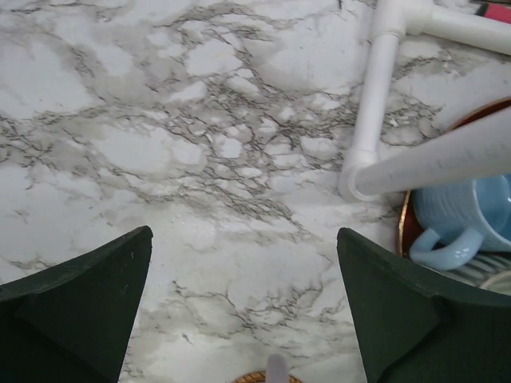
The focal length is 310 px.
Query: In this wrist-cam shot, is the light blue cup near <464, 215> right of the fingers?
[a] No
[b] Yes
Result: b
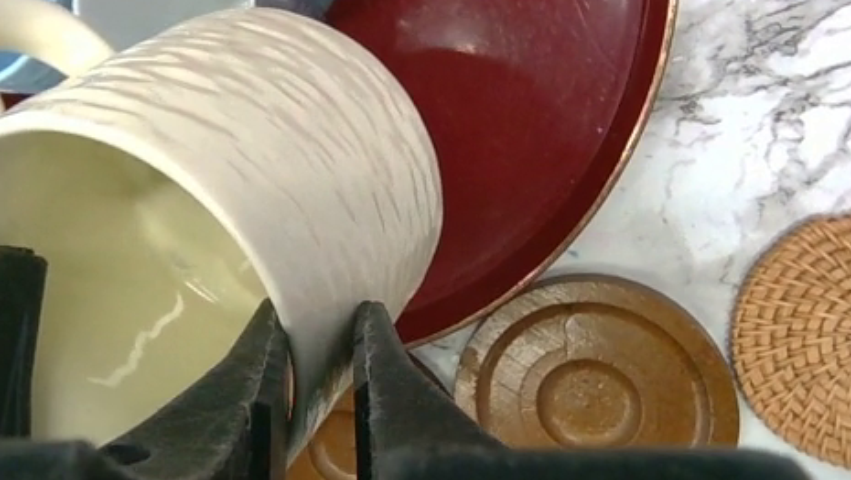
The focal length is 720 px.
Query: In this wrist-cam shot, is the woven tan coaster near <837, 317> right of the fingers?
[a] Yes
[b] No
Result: a
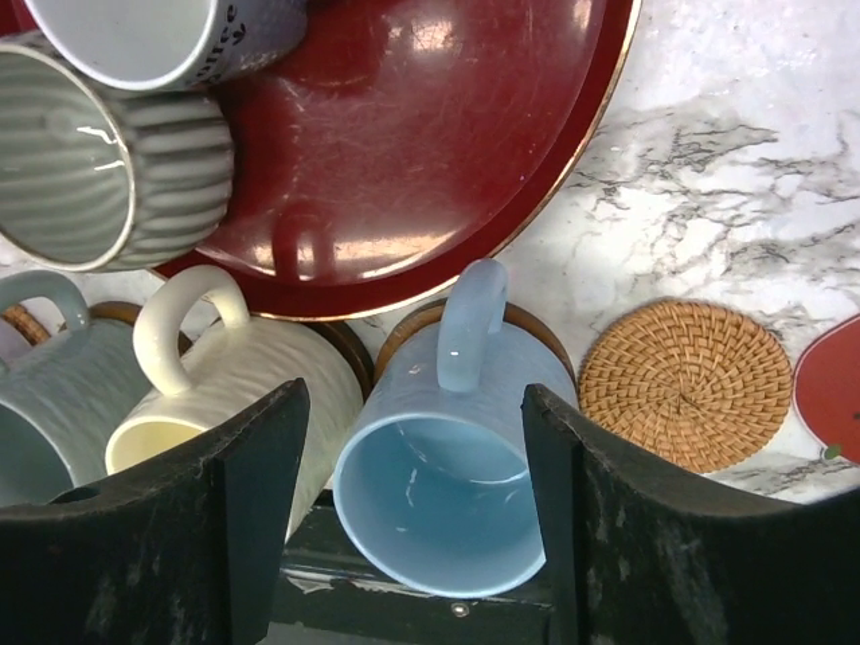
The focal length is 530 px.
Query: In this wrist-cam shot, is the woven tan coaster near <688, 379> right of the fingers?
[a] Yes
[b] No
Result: a
